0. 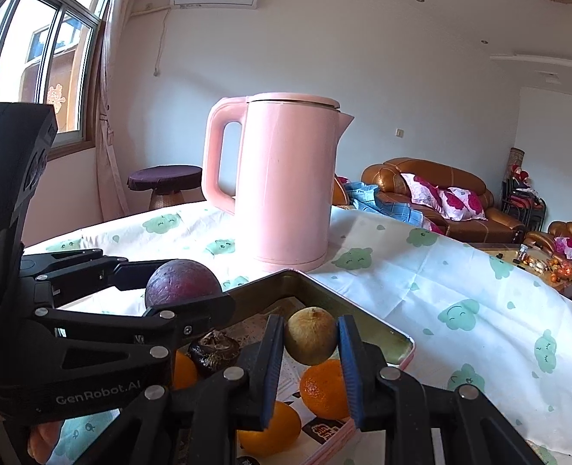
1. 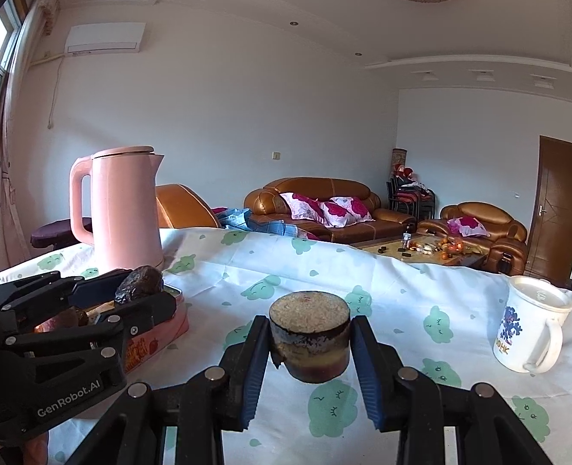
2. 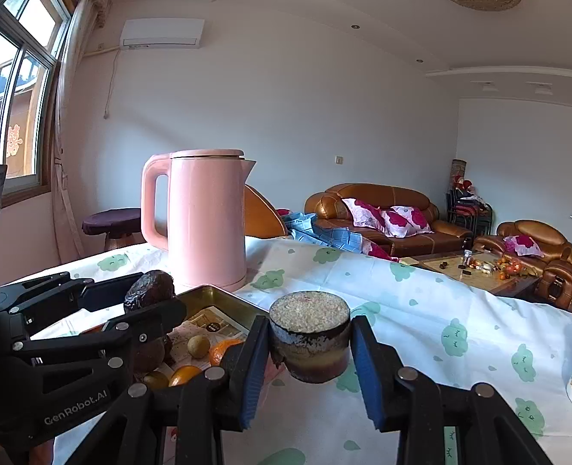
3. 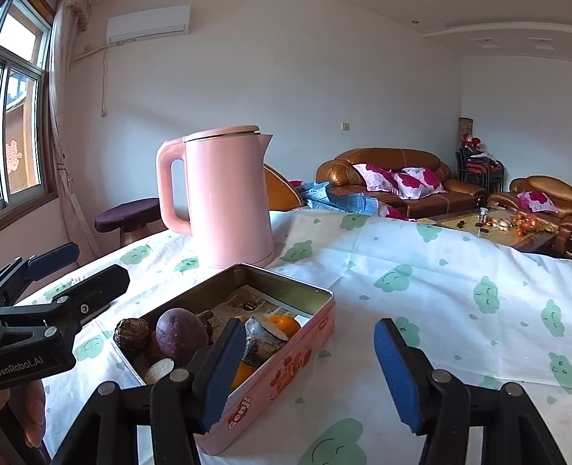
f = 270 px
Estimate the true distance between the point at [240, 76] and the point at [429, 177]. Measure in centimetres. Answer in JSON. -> {"estimate_cm": 231.4}
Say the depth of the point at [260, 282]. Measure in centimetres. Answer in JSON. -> {"estimate_cm": 33.6}
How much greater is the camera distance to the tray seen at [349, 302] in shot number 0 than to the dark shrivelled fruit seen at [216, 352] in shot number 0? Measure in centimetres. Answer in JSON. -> {"estimate_cm": 4.5}
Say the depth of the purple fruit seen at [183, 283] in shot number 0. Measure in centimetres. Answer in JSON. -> {"estimate_cm": 13.5}
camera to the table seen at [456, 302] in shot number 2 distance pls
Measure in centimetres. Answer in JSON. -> {"estimate_cm": 32.5}
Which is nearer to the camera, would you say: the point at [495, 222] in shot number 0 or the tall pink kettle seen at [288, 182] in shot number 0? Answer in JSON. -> {"estimate": "tall pink kettle seen at [288, 182] in shot number 0"}
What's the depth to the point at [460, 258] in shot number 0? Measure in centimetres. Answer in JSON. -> {"estimate_cm": 31.7}
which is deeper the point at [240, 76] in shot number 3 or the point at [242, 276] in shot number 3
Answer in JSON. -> {"estimate": "point at [240, 76] in shot number 3"}
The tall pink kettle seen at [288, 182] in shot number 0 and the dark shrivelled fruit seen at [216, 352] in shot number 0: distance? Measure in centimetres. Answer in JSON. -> {"estimate_cm": 20.8}
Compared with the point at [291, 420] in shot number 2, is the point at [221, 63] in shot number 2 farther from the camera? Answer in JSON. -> {"estimate": true}
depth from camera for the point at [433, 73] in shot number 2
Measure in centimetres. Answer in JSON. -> {"estimate_cm": 307.7}
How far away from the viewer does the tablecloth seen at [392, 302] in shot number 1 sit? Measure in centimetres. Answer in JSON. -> {"estimate_cm": 34.6}
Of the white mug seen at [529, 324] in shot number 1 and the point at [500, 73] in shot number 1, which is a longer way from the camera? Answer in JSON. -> {"estimate": "point at [500, 73] in shot number 1"}
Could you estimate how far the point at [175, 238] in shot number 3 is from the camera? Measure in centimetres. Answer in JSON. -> {"estimate_cm": 51.6}
